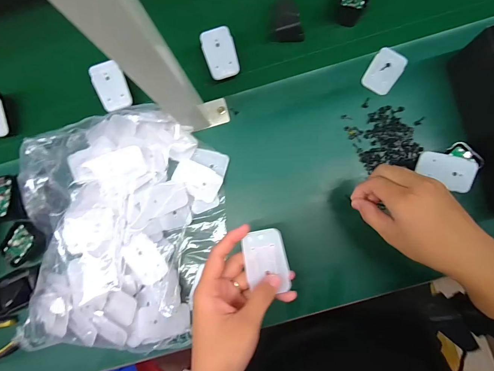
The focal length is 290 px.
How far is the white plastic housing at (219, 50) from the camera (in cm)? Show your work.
Endpoints: (213, 28), (229, 78)
Actual size ≈ 7.9 cm
Size in pixels = √((229 - 213)² + (78 - 28)²) = 52 px
Depth = focal length · actual size / size in pixels = 290 · 7.9 / 52 = 44.1 cm
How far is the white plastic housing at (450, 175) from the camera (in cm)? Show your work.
Endpoints: (415, 164), (474, 179)
Actual size ≈ 8.2 cm
Size in pixels = √((474 - 415)² + (179 - 164)²) = 61 px
Depth = focal length · actual size / size in pixels = 290 · 8.2 / 61 = 39.0 cm
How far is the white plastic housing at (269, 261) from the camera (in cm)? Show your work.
Endpoints: (266, 229), (278, 293)
Actual size ≈ 7.1 cm
Size in pixels = √((278 - 266)² + (293 - 229)²) = 65 px
Depth = focal length · actual size / size in pixels = 290 · 7.1 / 65 = 31.7 cm
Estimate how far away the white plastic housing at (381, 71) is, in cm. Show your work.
Endpoints: (396, 51), (372, 92)
Actual size ≈ 7.0 cm
Size in pixels = √((396 - 372)² + (92 - 51)²) = 48 px
Depth = focal length · actual size / size in pixels = 290 · 7.0 / 48 = 42.3 cm
